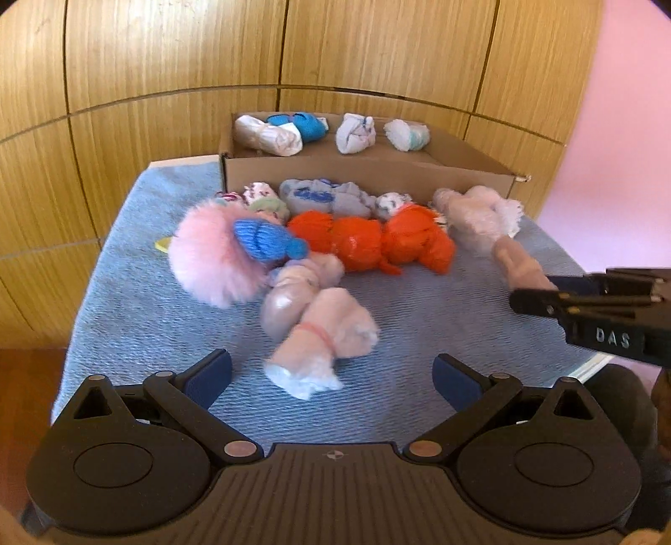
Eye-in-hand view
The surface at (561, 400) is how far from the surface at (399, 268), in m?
0.148m

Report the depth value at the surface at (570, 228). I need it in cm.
57.4cm

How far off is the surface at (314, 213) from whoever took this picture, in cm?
19.2cm

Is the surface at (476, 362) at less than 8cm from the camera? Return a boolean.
false

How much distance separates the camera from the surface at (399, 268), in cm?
20.9cm

